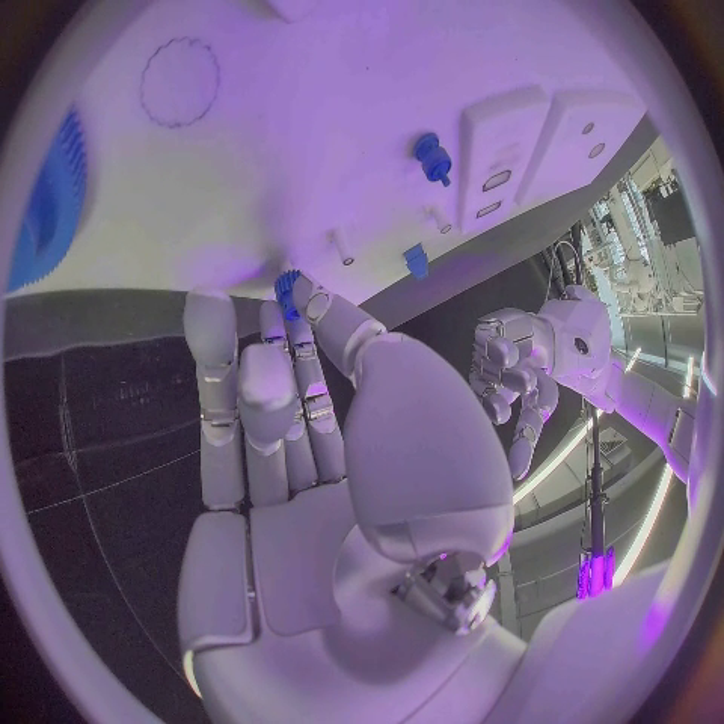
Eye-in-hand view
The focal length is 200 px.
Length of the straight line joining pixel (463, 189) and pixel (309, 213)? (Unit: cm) 10.6cm
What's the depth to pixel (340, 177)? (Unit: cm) 8.4cm
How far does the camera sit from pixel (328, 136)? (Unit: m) 0.062m
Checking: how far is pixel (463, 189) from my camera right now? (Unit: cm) 11.1cm
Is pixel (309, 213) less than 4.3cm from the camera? no
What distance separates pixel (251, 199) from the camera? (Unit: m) 0.073m
